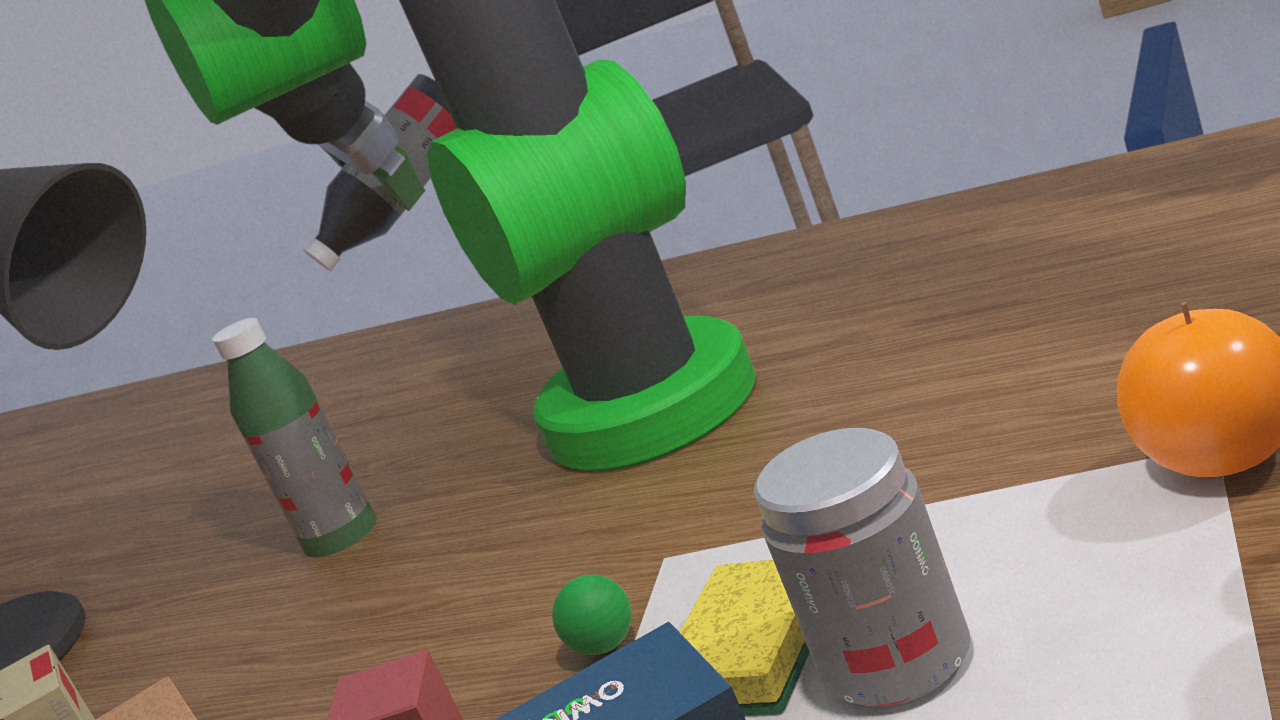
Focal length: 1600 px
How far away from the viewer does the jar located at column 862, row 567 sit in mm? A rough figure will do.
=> 645mm
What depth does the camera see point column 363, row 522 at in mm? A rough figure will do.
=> 1036mm
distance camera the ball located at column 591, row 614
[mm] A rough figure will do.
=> 779mm
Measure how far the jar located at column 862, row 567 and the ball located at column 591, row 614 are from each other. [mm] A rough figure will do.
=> 180mm
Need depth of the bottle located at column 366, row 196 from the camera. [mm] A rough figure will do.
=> 1341mm
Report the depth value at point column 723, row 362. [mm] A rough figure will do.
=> 987mm
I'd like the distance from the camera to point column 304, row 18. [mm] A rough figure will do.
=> 1101mm
